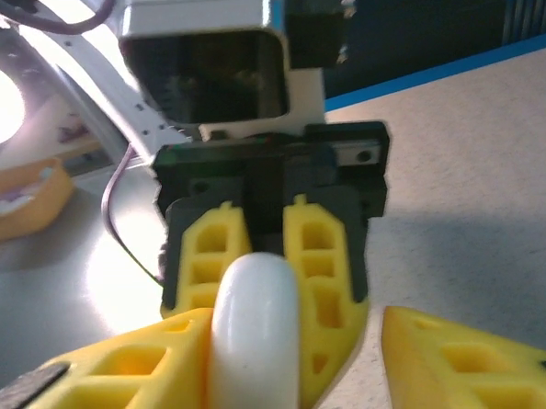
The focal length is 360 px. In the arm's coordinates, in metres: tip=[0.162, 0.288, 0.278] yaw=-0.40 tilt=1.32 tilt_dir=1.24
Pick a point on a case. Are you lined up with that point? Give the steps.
Case: at (255, 326)
Spot straight below the gripper: (300, 325)
Offset right in the image ≈ -0.006 m
Offset up in the image ≈ -0.008 m
Image right, in the arm's axes = (cos(yaw), sin(yaw)) = (cos(-0.40), sin(-0.40)) = (0.921, -0.389)
Image up, in the arm's axes = (-sin(yaw), cos(yaw)) = (0.389, 0.921)
Move = offset right × image right + offset up × image up = -0.006 × (0.921, -0.389) + (-0.008) × (0.389, 0.921) = (-0.009, -0.005) m
Goal = tip + move = (0.162, 0.288) + (-0.009, -0.005) = (0.153, 0.283) m
Distance to move = √((-0.009)² + (-0.005)²) = 0.010 m
Lined up (within 0.02 m)? 0.010 < 0.02, so yes
